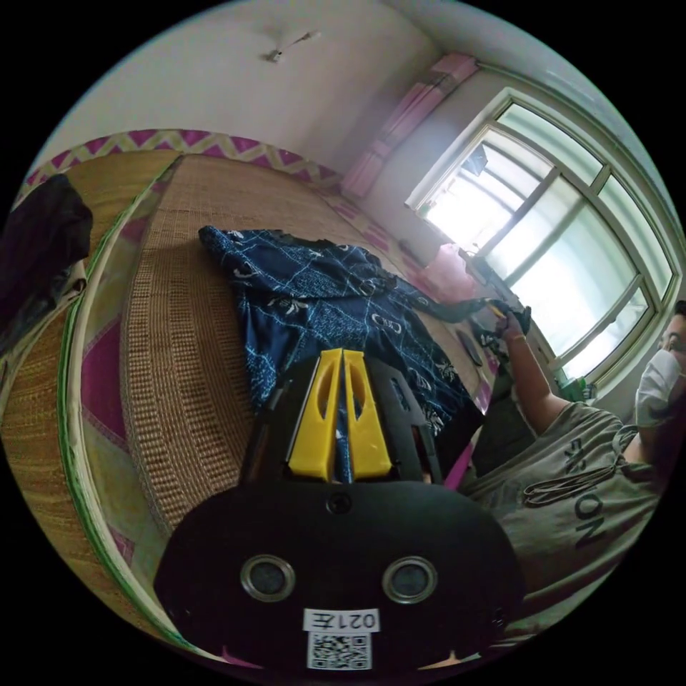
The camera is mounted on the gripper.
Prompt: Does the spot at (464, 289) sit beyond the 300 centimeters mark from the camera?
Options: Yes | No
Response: No

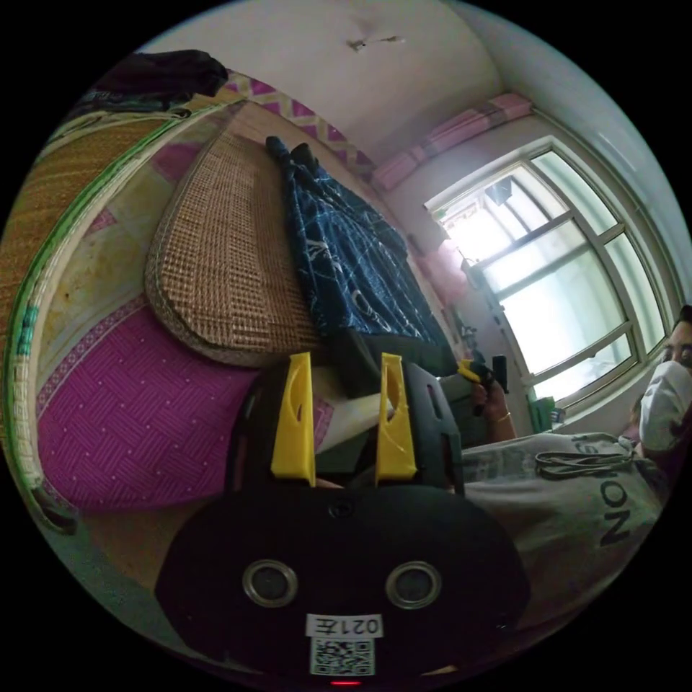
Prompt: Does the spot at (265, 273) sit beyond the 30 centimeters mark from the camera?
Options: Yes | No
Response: No

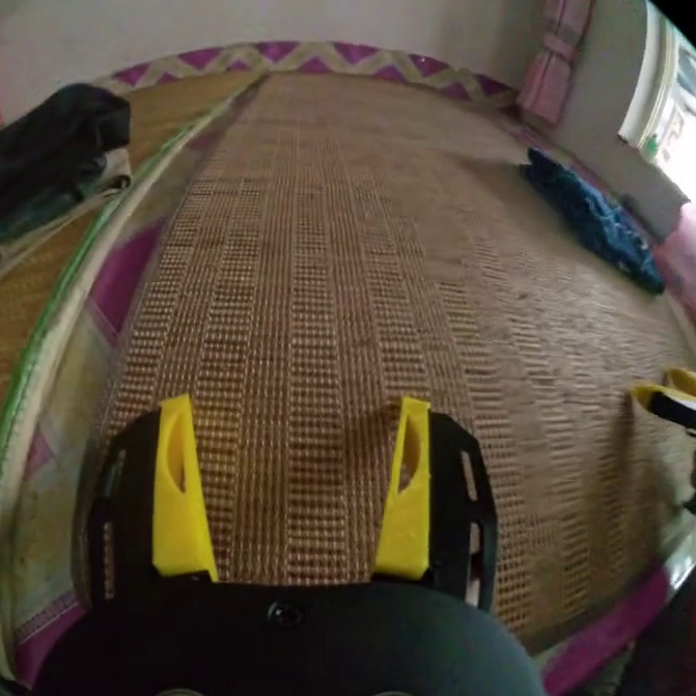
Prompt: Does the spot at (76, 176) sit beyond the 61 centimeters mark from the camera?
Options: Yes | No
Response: No

